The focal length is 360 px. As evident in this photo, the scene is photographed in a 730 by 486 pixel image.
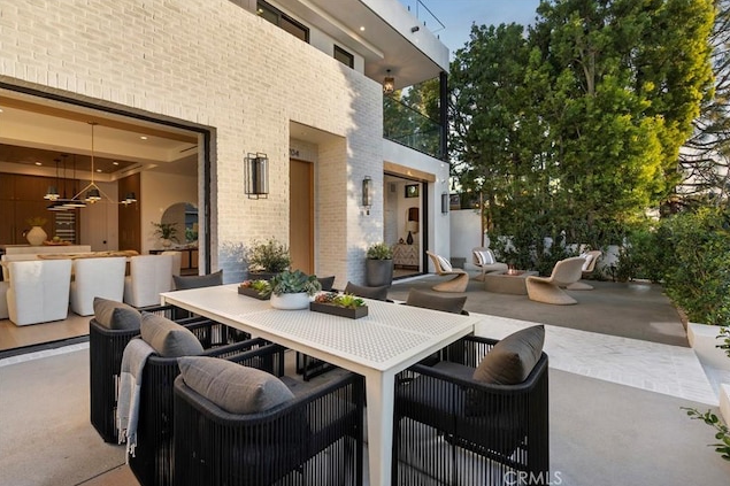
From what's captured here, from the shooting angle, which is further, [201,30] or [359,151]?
[359,151]

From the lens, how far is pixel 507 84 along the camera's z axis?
419 inches

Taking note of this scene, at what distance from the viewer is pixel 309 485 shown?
5.17 feet

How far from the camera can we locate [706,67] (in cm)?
880

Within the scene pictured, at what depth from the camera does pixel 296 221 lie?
801cm

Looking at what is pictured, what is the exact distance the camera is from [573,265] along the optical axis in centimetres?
604

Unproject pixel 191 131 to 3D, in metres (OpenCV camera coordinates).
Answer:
(-2.59, -1.66, 5.34)

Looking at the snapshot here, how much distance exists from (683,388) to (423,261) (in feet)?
26.8

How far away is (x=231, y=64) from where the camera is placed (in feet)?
17.8

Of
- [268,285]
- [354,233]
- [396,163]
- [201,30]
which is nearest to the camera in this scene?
[268,285]

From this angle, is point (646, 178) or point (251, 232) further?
point (646, 178)

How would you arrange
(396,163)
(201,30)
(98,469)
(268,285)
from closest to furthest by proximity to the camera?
1. (98,469)
2. (268,285)
3. (201,30)
4. (396,163)

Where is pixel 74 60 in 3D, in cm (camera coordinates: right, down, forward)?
(-319, -200, 393)

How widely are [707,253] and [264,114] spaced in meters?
6.27

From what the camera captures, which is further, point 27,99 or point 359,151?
point 359,151

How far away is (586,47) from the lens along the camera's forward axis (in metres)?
9.23

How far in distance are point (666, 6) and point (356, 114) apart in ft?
26.6

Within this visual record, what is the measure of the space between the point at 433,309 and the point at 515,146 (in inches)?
359

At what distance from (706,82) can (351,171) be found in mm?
9276

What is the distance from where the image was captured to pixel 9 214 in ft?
32.4

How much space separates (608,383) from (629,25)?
9450 mm

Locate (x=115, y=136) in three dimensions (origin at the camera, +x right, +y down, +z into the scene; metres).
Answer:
(-5.14, -2.20, 7.38)

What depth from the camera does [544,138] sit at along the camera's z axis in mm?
9742
